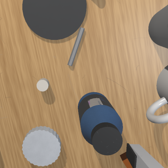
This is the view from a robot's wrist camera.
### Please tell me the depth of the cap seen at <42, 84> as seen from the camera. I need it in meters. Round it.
0.32 meters or so.

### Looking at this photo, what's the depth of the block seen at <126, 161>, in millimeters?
About 351 millimeters from the camera.

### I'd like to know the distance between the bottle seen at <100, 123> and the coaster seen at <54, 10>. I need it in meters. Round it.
Somewhere around 0.17 meters.

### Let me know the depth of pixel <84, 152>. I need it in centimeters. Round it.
The depth is 36 centimeters.

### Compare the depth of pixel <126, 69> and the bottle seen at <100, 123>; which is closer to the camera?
The bottle seen at <100, 123> is nearer the lens.

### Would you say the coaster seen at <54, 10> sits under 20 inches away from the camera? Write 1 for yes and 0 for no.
1

